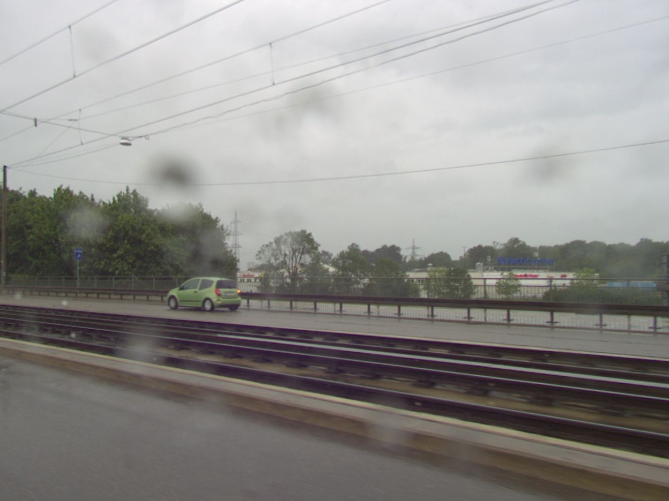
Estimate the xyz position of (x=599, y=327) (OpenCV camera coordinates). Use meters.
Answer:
(7.52, 2.17, 16.42)

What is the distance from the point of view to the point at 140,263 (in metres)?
43.3

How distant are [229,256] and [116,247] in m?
27.4

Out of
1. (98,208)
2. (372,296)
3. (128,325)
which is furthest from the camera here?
(98,208)

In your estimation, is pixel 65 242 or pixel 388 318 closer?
pixel 388 318

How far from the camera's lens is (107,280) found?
44.9m

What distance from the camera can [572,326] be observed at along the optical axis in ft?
55.3

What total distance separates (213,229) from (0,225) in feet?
83.0

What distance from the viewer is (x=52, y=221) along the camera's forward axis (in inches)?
1899

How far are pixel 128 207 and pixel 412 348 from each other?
4340 centimetres

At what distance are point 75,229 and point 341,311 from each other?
30.4 meters

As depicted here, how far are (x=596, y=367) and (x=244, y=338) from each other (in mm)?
6266

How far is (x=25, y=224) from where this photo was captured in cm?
4945

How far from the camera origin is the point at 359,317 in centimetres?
2027

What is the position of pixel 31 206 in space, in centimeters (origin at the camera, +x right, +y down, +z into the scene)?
(-3284, -464, 5457)

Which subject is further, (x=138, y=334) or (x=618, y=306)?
(x=618, y=306)

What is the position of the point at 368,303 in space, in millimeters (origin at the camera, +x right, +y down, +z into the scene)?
(1268, 2019, 21240)

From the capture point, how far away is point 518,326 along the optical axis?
17.5 metres

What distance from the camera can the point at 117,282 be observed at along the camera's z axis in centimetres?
4244

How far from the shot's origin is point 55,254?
4735 cm

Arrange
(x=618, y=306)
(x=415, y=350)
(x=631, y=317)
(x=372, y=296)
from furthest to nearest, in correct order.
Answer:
(x=372, y=296)
(x=631, y=317)
(x=618, y=306)
(x=415, y=350)

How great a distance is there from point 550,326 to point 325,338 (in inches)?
339
